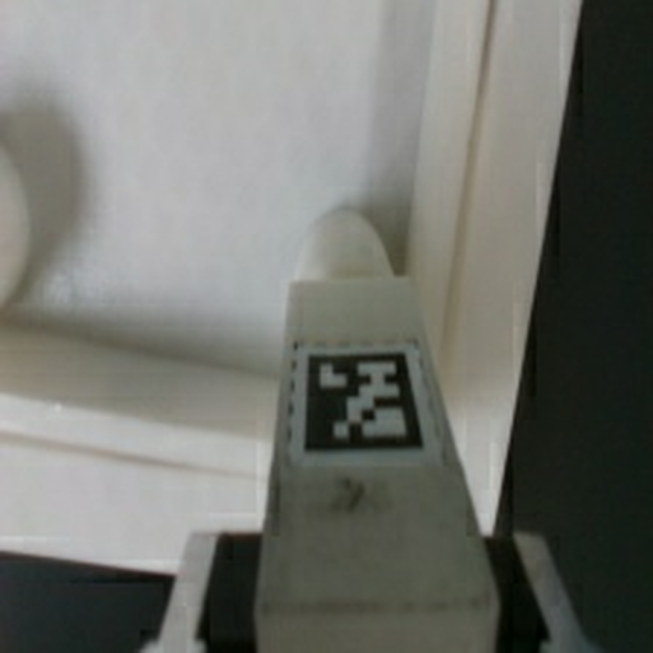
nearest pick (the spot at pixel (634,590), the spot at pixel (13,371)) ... the spot at pixel (13,371)
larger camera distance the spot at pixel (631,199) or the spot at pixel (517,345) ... the spot at pixel (631,199)
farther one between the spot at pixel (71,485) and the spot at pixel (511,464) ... the spot at pixel (511,464)
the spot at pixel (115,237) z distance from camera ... 14.4 centimeters
